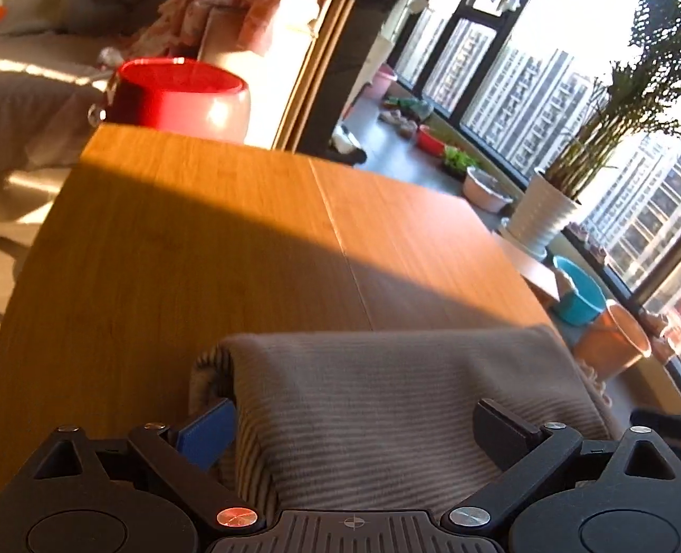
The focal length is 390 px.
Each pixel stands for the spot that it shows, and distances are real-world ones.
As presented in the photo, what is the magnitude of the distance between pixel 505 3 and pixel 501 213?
171.4cm

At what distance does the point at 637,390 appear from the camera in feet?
4.686

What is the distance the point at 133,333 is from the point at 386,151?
2319 mm

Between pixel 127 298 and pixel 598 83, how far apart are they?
8.534 ft

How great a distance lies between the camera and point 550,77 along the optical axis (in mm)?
2142

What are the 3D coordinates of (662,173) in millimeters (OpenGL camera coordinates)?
(1643, 574, -1476)

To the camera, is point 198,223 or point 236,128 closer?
point 198,223

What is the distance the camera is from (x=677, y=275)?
1419 mm

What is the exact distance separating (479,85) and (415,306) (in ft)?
9.759

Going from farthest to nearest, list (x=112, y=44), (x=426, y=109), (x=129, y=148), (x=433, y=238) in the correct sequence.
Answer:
(x=426, y=109)
(x=112, y=44)
(x=433, y=238)
(x=129, y=148)

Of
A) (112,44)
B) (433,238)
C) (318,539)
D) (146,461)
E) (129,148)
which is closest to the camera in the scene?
(318,539)

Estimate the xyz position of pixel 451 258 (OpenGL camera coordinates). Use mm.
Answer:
(128, 22, -444)

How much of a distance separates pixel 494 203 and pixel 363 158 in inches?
32.77

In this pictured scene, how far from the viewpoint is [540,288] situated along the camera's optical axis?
126.8 centimetres

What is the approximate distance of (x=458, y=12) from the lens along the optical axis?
2828 mm

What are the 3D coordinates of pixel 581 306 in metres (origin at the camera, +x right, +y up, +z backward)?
(1.063, -0.115, -1.509)

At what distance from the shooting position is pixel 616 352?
49.50 inches

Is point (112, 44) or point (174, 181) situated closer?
point (174, 181)

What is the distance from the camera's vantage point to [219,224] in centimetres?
32.9

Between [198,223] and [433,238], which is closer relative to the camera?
[198,223]

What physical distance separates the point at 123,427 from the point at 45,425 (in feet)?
0.154

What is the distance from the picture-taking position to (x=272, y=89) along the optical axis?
80.0cm

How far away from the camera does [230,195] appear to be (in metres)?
0.368
